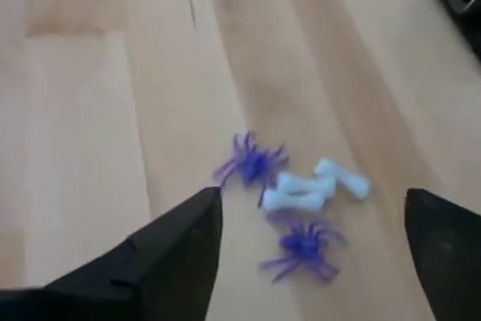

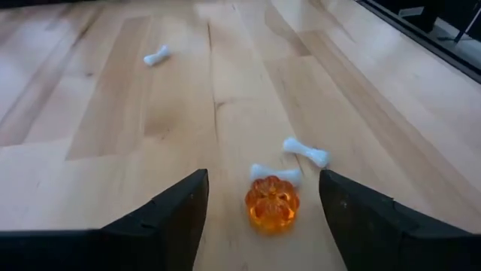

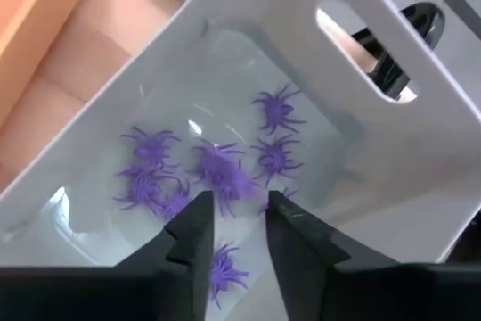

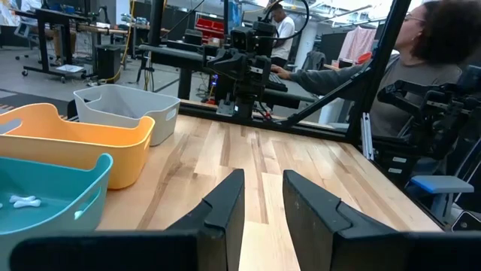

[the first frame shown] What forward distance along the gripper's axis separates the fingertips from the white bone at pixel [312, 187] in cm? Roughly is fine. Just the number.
6
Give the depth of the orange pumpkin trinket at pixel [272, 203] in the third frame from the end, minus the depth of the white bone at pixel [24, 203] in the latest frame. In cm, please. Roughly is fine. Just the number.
-19
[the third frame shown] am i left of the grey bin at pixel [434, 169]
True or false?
True.
